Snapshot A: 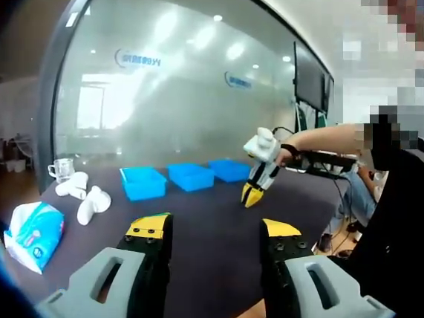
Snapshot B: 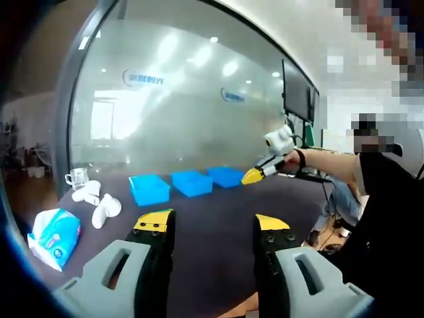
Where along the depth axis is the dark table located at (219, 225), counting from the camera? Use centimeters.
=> 30.9
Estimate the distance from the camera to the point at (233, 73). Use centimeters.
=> 95.6
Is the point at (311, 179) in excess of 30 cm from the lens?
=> yes
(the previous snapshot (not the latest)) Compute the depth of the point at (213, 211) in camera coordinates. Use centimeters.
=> 36.7
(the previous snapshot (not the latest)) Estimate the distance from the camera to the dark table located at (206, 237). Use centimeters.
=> 26.7
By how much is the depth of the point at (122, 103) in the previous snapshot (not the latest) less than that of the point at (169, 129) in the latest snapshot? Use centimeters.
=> 13.9
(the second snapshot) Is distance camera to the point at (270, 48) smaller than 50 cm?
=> no
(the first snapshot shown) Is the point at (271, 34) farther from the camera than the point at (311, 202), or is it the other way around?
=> point at (271, 34)
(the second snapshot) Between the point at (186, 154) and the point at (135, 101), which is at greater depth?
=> point at (186, 154)
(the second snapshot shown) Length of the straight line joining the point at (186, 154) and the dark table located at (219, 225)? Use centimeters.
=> 56.4
